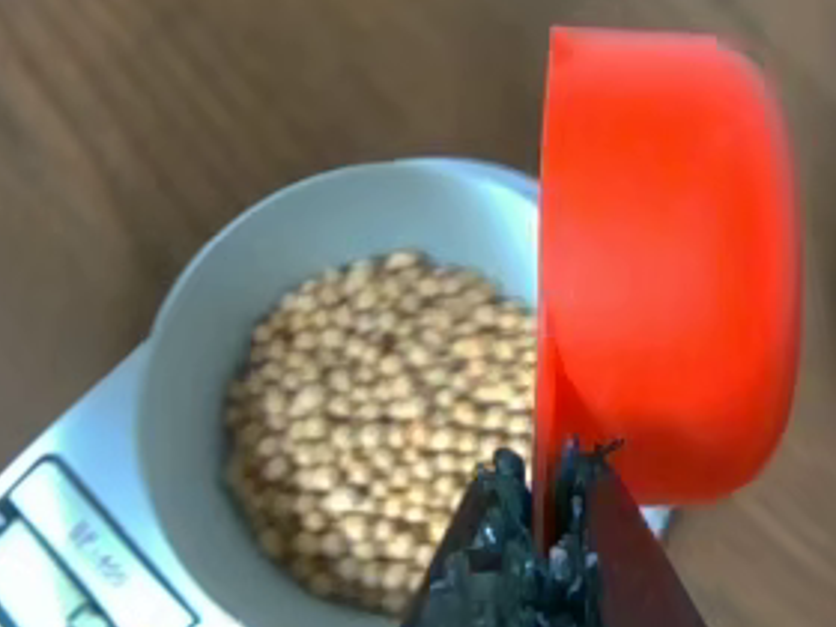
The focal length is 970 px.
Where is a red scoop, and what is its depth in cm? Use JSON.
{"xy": [667, 201], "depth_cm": 10.8}
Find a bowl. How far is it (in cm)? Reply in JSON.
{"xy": [449, 207], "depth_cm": 25.9}
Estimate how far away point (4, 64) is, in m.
0.357
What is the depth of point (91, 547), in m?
0.274
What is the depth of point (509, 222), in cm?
25.2
